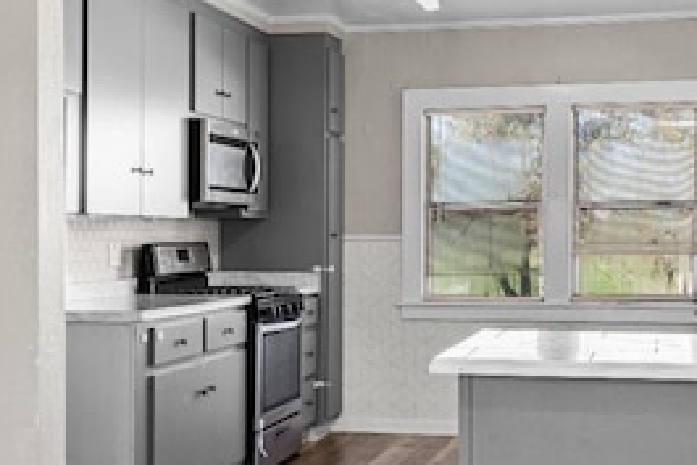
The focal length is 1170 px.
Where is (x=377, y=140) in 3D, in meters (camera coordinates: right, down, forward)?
(0.17, -0.54, 6.85)

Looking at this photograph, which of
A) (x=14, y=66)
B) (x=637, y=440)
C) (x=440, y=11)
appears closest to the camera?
(x=637, y=440)

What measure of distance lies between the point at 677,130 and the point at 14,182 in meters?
4.15

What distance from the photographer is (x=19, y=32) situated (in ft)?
10.7

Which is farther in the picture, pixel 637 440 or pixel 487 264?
pixel 487 264

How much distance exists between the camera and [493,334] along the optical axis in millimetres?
3360

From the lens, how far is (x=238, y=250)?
21.7ft

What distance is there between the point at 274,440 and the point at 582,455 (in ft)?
10.2

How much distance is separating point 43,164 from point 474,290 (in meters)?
3.78

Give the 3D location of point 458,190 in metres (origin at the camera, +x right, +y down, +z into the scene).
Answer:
(0.64, -0.24, 6.74)

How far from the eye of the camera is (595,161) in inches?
255

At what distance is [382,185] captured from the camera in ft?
22.4

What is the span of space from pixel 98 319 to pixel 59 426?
3.50 ft

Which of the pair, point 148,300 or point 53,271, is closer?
point 53,271

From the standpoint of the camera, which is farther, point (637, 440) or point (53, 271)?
point (53, 271)

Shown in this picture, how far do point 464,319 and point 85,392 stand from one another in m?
2.76

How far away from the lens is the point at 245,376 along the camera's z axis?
546 cm

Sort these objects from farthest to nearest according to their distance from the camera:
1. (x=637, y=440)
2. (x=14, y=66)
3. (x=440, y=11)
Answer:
1. (x=440, y=11)
2. (x=14, y=66)
3. (x=637, y=440)

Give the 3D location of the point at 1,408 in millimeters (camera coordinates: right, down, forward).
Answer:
(-953, 486, 3269)

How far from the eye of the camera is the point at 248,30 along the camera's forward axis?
6295mm

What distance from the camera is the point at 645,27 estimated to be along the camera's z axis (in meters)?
6.40

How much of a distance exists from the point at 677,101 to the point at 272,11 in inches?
89.0

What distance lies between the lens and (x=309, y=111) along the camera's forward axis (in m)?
6.55
